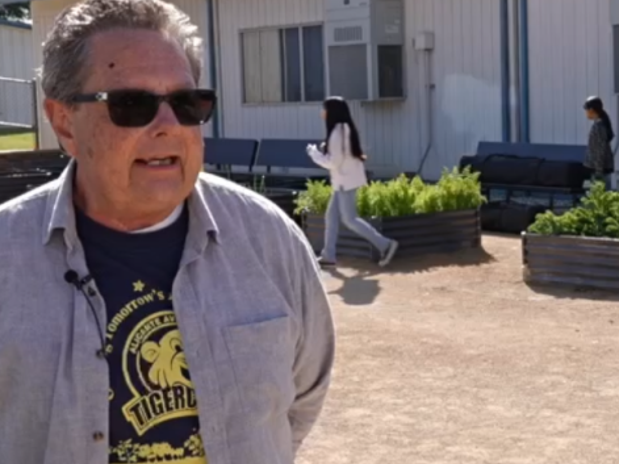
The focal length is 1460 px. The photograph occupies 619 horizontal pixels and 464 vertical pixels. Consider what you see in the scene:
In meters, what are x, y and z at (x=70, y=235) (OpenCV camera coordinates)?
(-0.45, 0.01, 2.84)

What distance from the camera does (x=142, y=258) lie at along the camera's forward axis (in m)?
2.92

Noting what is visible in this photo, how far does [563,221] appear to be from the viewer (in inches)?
544

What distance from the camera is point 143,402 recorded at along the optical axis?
2784 mm

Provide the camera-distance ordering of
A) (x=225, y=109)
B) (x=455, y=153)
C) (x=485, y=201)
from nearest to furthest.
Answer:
(x=485, y=201) → (x=455, y=153) → (x=225, y=109)

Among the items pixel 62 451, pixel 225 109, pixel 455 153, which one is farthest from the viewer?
pixel 225 109

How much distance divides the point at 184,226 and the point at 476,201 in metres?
13.7

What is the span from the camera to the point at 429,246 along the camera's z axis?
633 inches

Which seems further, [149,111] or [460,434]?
[460,434]

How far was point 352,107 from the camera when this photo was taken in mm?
23211

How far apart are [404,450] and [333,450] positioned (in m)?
0.39

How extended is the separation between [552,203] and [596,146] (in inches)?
64.9

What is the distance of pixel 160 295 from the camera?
9.42ft

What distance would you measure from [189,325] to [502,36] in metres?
18.5

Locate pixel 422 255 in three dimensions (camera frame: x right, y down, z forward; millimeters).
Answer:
(1237, 258, 15991)

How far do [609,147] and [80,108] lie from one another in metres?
15.0

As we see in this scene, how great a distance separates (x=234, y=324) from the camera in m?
2.86

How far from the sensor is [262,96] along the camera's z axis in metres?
25.9

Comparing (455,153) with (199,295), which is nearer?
(199,295)

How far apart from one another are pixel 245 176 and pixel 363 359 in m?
14.5

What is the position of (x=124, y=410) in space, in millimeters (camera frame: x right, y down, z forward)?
(-344, 334, 2769)

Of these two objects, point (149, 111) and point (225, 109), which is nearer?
point (149, 111)

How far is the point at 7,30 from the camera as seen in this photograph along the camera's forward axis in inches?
1767
